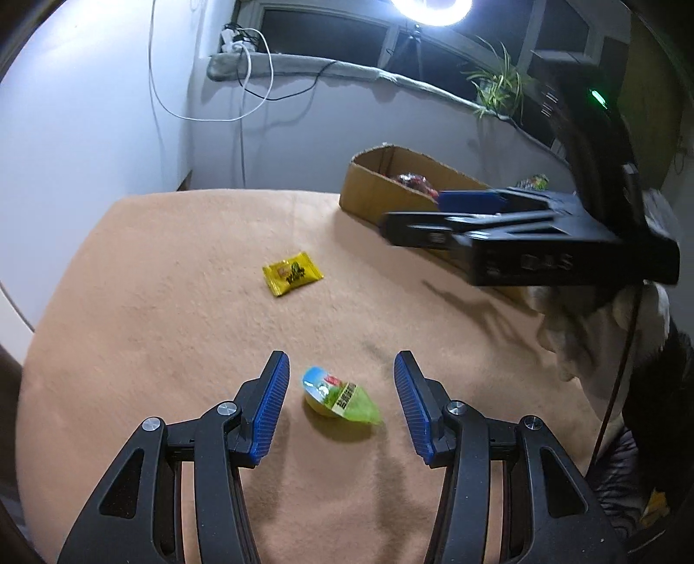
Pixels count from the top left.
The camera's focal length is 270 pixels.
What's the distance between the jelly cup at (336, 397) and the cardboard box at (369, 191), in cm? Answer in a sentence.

Taking depth into account, the jelly cup at (336, 397) and the cardboard box at (369, 191) are 21.7 centimeters apart.

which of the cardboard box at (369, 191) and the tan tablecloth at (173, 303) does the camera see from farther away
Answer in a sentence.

Of the cardboard box at (369, 191) and the tan tablecloth at (173, 303), the one sitting further away is the cardboard box.

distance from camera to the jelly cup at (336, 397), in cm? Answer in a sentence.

The distance between the lens and the jelly cup at (336, 397) is 13.5 centimeters.

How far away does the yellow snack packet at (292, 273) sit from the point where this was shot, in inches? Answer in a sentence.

Relative to the camera, the yellow snack packet at (292, 273) sits at a depth of 8.4 inches.

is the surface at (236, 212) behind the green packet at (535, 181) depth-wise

No

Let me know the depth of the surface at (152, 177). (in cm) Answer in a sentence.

From the viewpoint of this photo, the surface at (152, 177) is 37.4 centimeters away.

